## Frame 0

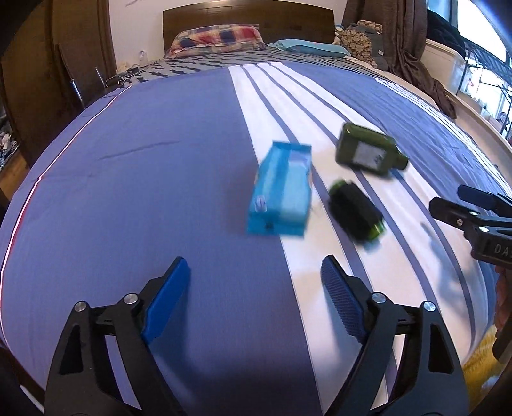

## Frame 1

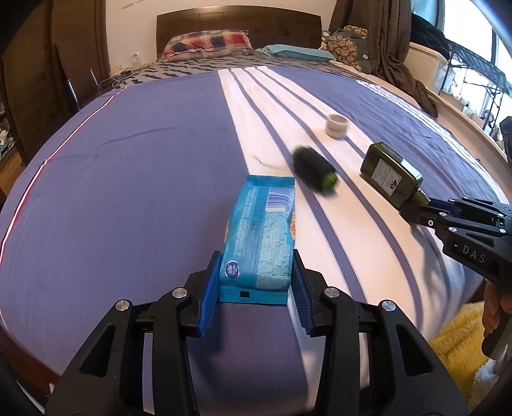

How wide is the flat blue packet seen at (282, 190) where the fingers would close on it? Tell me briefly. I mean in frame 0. About 4.2 cm across.
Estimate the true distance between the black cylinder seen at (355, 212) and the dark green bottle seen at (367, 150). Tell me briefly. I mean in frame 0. About 8.0 cm.
